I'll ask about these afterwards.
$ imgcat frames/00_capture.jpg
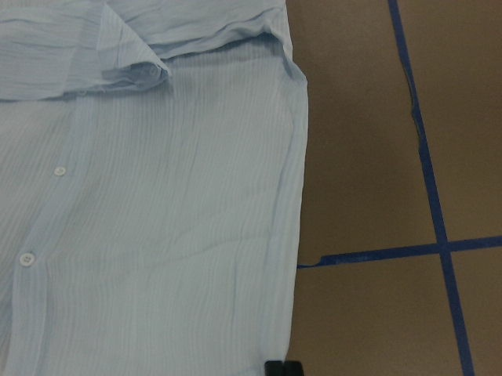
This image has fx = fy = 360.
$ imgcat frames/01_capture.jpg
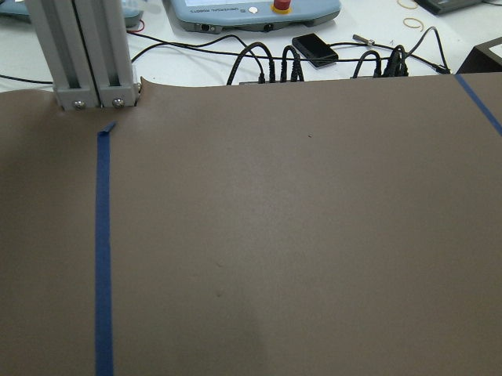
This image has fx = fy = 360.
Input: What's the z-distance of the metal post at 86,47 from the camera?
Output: 28.1 cm
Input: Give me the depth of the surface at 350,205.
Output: 30.5 cm
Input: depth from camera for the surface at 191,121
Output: 33.9 cm
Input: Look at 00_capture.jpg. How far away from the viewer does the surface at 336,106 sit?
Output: 39.1 cm
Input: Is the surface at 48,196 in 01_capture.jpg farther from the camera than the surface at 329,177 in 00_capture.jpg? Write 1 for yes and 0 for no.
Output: 0
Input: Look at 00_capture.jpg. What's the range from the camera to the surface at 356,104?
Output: 38.8 cm
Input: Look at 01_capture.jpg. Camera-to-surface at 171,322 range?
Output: 23.2 cm
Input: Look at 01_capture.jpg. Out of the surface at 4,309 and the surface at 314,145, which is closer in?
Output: the surface at 4,309
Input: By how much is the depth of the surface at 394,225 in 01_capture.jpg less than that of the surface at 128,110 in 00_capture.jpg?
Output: 5.9 cm
